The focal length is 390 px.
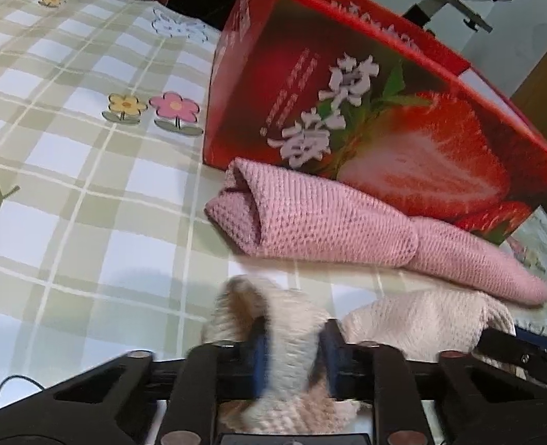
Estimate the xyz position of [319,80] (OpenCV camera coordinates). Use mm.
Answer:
(26, -84, 217)

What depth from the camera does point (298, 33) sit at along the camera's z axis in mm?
195

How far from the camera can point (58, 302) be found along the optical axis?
0.152 metres

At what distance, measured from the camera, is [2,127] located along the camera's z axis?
199 mm

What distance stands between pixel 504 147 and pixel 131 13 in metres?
0.416

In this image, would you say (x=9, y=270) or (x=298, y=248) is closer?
(x=9, y=270)

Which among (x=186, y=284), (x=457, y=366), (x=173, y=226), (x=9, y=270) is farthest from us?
(x=173, y=226)

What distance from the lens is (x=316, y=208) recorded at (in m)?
0.221

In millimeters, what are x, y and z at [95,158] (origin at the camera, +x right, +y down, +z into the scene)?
(-111, -40, 220)

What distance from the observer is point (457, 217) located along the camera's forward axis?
313 millimetres

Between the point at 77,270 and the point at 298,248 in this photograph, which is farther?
the point at 298,248

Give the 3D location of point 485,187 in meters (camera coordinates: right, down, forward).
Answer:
(0.176, -0.030, 0.287)

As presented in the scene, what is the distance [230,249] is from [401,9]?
1268mm

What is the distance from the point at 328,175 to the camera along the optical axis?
269 millimetres

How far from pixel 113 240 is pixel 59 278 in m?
0.037

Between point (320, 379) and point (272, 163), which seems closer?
point (320, 379)

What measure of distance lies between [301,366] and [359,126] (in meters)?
0.166

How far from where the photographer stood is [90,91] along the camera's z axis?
261mm

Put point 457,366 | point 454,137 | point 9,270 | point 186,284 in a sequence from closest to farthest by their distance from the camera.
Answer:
point 457,366, point 9,270, point 186,284, point 454,137

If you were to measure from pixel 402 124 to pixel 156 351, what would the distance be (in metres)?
0.202

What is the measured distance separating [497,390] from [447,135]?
212 mm

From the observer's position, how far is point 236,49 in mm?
252

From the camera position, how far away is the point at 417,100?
0.229 meters
